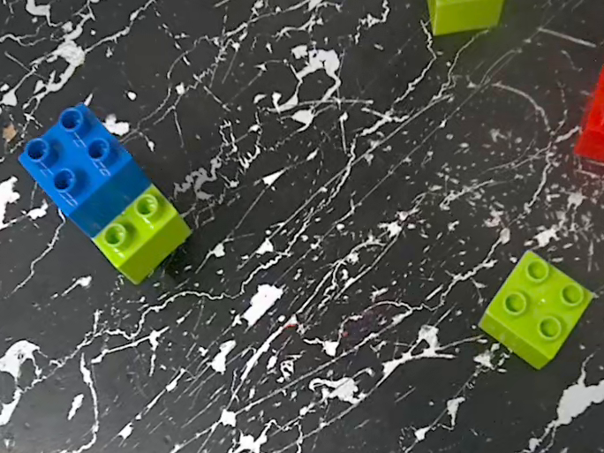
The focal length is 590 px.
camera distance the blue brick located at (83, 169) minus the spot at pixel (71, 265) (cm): -4.9
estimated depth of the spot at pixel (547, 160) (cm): 27.4
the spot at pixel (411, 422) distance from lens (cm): 23.5
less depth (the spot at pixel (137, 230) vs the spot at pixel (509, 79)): spot at pixel (137, 230)
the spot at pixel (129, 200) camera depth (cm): 24.5
